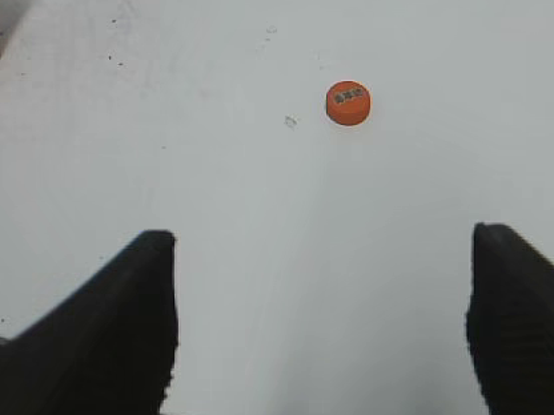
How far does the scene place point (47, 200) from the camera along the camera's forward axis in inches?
15.14

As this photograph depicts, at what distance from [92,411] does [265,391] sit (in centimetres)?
25.2

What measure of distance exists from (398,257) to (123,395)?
281mm

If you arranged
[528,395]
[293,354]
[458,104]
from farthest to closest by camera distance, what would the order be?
1. [458,104]
2. [293,354]
3. [528,395]

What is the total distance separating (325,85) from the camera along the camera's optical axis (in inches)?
16.90

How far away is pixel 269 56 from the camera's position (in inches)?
17.43

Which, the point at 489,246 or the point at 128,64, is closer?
the point at 489,246

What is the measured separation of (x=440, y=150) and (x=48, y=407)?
1.167 feet

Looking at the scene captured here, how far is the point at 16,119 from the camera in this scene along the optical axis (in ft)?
1.362

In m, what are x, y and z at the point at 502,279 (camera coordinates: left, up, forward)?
(-0.035, -0.011, 0.100)

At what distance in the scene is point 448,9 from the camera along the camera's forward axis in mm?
467

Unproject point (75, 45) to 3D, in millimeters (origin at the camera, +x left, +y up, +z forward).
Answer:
(136, 110, 447)

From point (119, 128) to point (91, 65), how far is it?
0.190 ft

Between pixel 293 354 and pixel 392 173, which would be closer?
pixel 293 354

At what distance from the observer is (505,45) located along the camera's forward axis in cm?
44.8

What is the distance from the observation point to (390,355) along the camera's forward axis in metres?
0.337

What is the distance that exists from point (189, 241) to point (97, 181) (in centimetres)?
6.8

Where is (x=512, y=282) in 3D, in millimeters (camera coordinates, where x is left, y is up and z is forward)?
(-35, -11, 96)

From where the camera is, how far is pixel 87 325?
0.089 metres

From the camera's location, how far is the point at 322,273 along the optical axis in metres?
0.360

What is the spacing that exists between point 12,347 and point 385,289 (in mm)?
284

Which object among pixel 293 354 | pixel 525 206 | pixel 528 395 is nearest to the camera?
pixel 528 395
